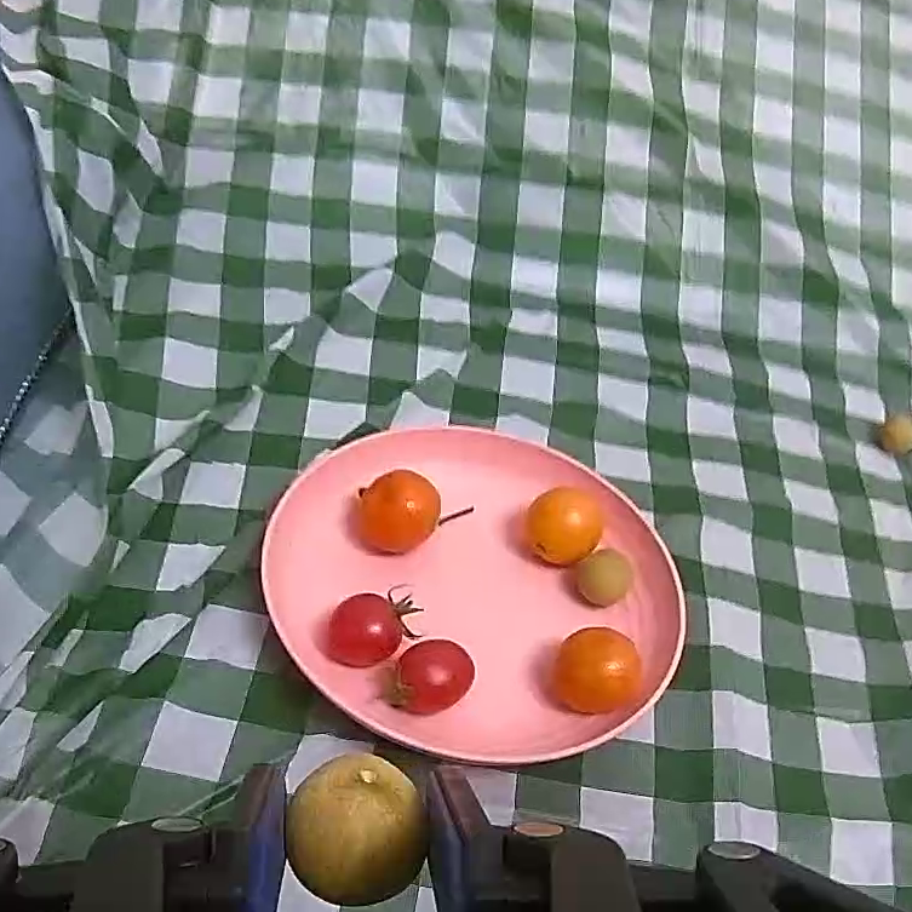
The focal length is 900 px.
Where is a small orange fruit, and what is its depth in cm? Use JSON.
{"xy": [596, 669], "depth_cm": 37.8}
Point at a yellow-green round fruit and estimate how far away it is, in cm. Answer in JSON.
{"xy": [354, 827], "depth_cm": 12.4}
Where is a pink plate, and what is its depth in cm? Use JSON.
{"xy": [481, 592], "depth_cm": 43.7}
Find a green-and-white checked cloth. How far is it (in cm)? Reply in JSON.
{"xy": [663, 122], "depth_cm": 59.1}
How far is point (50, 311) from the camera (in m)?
0.456
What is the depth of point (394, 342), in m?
0.559
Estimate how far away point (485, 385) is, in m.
0.547
